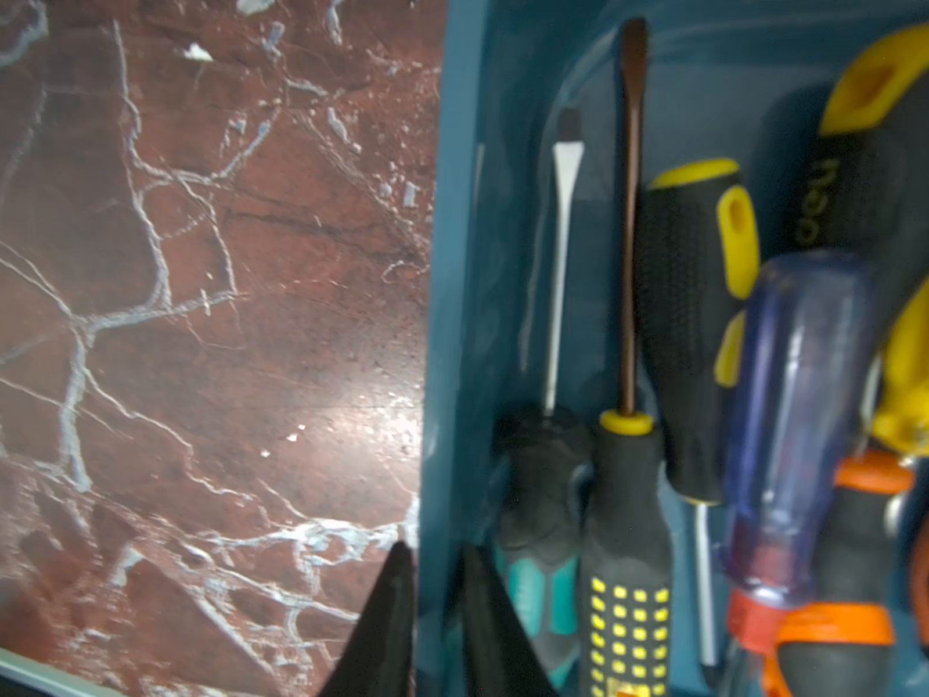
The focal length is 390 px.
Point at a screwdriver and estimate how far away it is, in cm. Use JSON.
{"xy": [697, 257], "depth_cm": 9.0}
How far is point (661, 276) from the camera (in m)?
0.097
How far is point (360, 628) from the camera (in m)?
0.069
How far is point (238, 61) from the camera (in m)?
0.129
